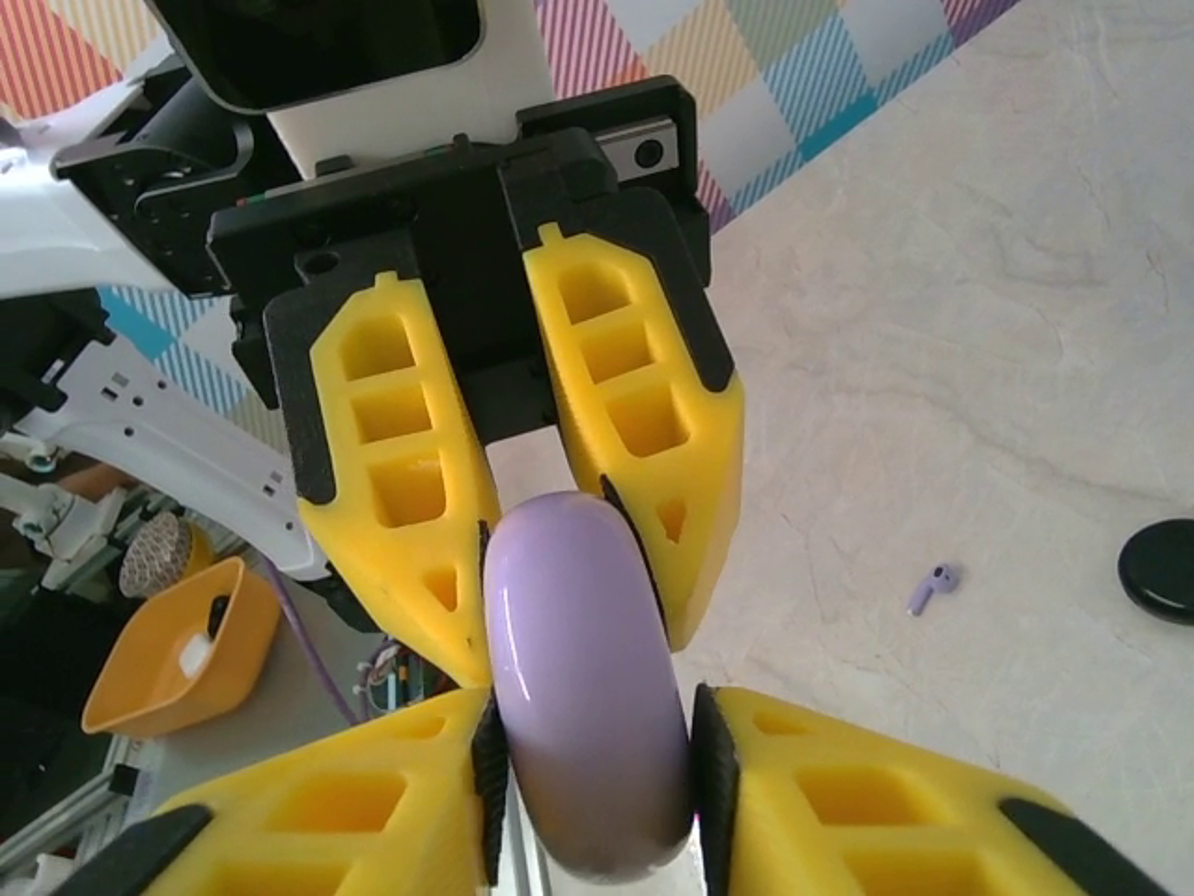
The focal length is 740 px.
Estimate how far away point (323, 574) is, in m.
0.50
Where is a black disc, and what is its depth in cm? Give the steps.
Location: (1166, 570)
Endpoints: (1155, 523), (1155, 615)
Size in pixels = 615 - 523 = 92 px
True size ≈ 4.3 cm
Depth = focal length * true size / size in pixels = 740 * 4.3 / 92 = 34.6 cm
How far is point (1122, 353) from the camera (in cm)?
40.8
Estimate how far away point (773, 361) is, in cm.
57.1
